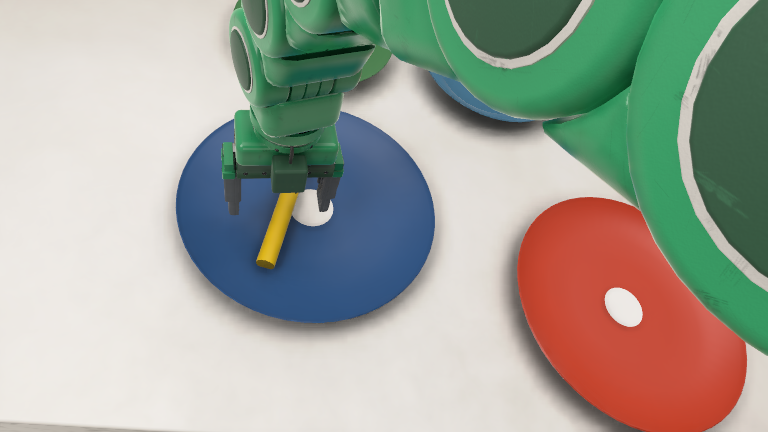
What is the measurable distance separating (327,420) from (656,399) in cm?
40.3

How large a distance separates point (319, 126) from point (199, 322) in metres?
0.264

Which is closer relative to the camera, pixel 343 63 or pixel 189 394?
pixel 343 63

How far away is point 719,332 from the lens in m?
0.679

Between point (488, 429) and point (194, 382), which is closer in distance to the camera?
point (194, 382)

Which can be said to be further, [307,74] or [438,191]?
[438,191]

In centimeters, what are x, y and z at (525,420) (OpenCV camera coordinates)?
(16.1, 23.3, 56.7)

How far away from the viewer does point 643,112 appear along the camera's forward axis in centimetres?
9.4

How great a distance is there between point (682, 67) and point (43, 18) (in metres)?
0.858

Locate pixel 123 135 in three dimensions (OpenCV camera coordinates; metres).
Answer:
(-0.334, -0.103, 0.638)

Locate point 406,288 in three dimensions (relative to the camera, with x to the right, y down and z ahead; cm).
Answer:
(2.8, 9.0, 61.9)

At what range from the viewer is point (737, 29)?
2.97 inches

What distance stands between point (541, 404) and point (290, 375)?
29.2cm

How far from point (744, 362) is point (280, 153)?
64.7 cm

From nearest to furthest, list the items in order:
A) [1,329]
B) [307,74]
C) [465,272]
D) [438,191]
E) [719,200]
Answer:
[719,200], [307,74], [1,329], [465,272], [438,191]

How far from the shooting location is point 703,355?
0.660m

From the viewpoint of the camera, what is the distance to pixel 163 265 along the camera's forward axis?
0.562 metres

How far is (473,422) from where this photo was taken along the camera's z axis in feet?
1.810

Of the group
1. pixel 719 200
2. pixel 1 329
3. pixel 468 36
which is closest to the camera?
pixel 719 200

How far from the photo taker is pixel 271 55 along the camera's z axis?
31.3 centimetres

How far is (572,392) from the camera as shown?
598 millimetres

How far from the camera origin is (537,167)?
783 millimetres

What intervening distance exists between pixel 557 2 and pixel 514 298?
22.83 inches
